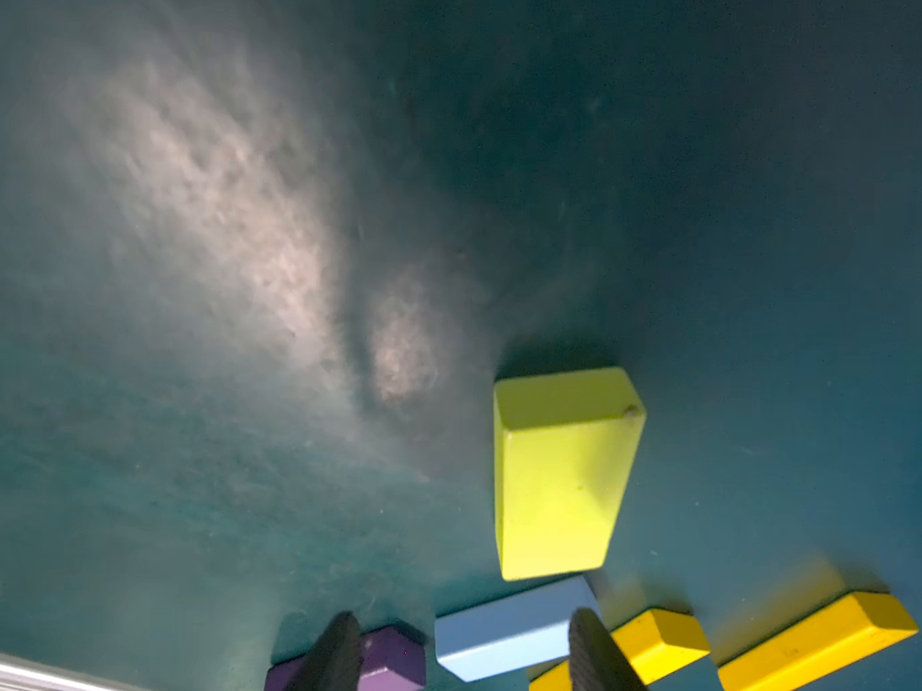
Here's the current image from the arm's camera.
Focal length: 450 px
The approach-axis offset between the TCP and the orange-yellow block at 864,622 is 58 millimetres.
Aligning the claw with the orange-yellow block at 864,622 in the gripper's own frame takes 168 millimetres right and 93 millimetres down.
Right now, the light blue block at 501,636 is 79 millimetres from the gripper tips.
